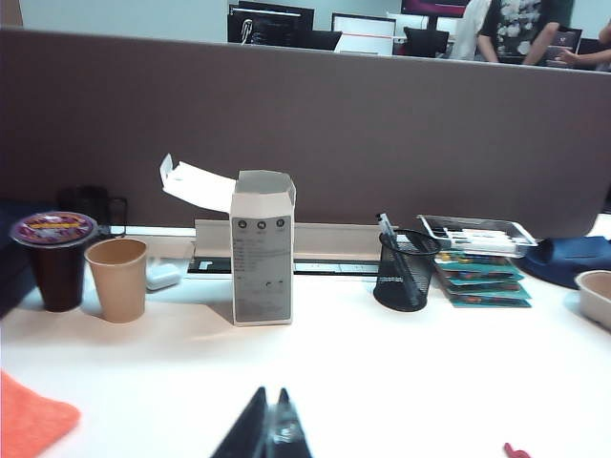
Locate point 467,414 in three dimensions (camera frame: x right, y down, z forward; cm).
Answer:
(16.5, 19.9, 47.0)

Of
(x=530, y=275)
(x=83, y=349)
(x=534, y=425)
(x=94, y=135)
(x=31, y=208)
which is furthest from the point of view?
(x=530, y=275)

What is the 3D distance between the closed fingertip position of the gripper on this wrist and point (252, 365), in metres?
0.444

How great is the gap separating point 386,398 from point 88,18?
3.601m

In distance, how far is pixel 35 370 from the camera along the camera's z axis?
484 millimetres

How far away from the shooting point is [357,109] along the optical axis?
73.7cm

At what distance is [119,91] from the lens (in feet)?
2.289

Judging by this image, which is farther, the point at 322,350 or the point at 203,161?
the point at 203,161

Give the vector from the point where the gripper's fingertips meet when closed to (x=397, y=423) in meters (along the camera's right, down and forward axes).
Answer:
(0.096, 0.162, 0.356)

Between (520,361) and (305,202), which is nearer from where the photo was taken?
(520,361)

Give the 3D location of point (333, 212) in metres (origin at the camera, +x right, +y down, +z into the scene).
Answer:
(0.038, -0.034, 0.817)

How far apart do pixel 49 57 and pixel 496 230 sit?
2.578ft

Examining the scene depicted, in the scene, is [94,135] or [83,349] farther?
[94,135]

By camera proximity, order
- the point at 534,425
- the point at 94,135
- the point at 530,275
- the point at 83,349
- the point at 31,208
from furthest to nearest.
the point at 530,275 → the point at 94,135 → the point at 31,208 → the point at 83,349 → the point at 534,425

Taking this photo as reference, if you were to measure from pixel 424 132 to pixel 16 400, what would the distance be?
68.3cm

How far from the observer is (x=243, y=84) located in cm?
70.7

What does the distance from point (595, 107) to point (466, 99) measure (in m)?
0.237

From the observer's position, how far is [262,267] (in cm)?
55.1

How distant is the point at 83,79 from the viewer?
0.686 metres

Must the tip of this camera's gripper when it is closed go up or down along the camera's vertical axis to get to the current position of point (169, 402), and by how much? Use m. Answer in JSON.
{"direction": "down", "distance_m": 0.143}

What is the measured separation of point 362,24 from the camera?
10.440 ft

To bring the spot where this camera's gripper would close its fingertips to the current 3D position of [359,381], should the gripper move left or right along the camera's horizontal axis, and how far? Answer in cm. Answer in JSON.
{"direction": "right", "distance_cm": 6.2}

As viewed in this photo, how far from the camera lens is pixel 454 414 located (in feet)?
1.536

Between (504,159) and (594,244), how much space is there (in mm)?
213

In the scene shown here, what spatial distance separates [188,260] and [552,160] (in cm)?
68.3

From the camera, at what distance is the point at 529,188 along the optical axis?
828 millimetres

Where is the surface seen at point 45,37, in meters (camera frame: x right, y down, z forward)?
(-0.406, -0.292, 0.657)
